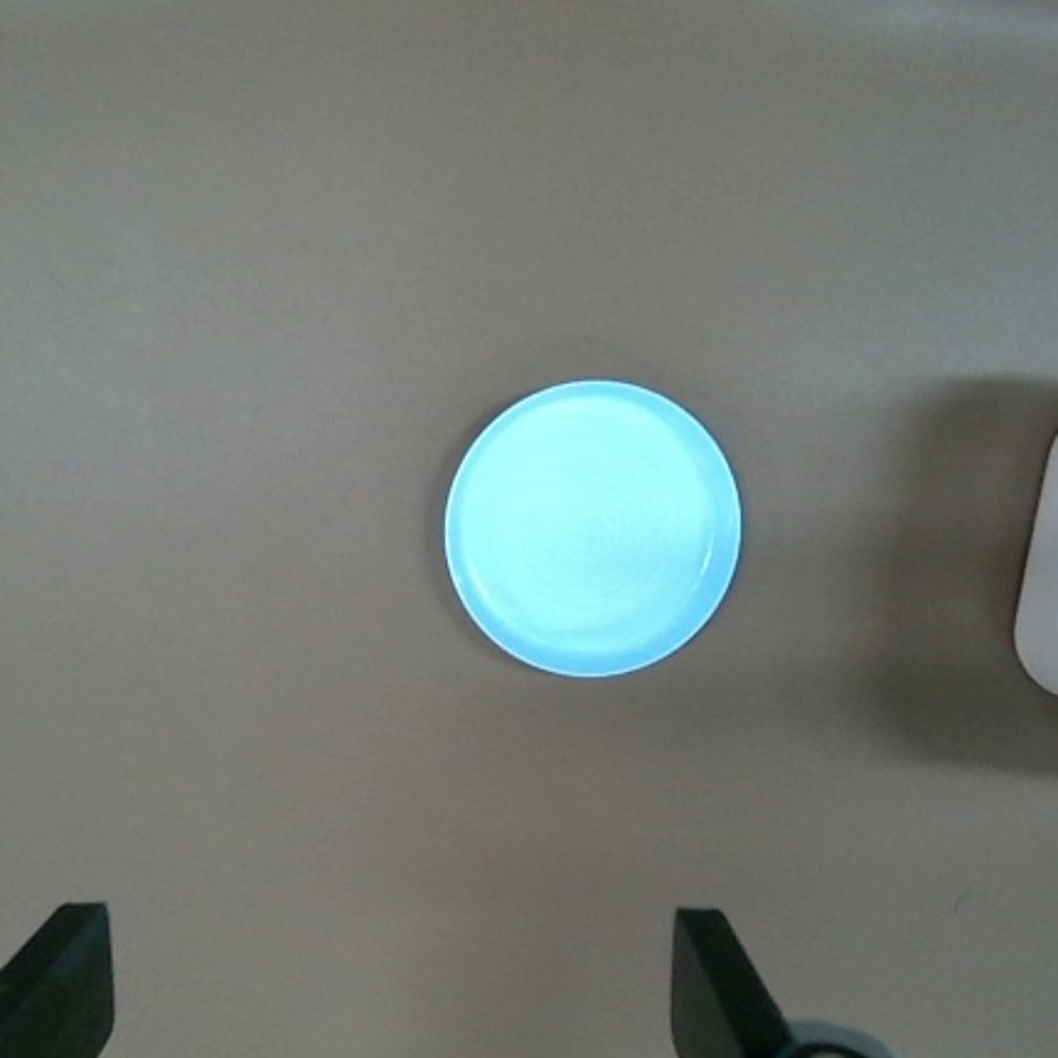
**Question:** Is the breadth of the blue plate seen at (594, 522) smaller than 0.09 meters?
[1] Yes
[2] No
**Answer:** [2] No

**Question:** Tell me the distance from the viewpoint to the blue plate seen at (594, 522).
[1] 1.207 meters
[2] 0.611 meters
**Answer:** [2] 0.611 meters

